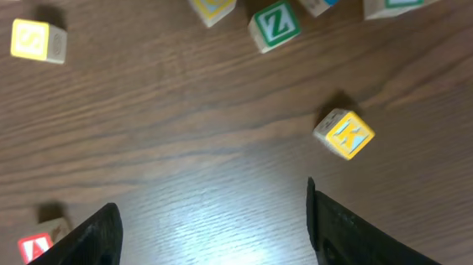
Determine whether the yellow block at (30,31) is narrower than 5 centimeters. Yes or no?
yes
